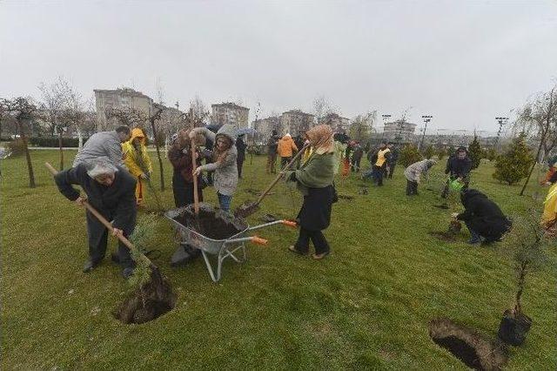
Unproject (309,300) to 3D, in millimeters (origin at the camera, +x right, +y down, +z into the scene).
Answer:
(364, 1347, 3291)

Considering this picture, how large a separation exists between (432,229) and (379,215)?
119 centimetres

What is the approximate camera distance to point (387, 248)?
491 centimetres

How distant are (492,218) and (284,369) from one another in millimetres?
4627

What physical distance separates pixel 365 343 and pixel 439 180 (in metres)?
8.25

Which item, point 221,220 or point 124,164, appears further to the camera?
point 124,164

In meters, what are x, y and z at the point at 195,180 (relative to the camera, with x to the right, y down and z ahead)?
(-1.09, -0.06, 3.65)

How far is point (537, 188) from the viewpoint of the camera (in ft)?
39.1

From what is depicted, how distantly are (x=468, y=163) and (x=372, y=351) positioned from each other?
24.2 ft

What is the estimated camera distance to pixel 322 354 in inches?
101

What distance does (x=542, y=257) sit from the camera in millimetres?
2533

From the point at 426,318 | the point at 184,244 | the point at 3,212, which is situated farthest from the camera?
the point at 3,212

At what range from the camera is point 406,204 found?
804 cm

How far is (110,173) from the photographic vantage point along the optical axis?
3.03m

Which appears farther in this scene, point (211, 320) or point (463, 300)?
point (463, 300)

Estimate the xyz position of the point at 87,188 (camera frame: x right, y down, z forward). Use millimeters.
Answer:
(-2241, 36, 3279)

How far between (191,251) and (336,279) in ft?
6.63

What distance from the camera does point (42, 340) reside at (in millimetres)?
2562

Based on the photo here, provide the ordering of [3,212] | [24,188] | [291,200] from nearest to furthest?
1. [291,200]
2. [3,212]
3. [24,188]

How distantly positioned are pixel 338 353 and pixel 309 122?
44.5m

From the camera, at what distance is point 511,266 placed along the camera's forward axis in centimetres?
444

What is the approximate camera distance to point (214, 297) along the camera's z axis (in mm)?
3223

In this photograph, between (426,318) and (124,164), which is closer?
(426,318)
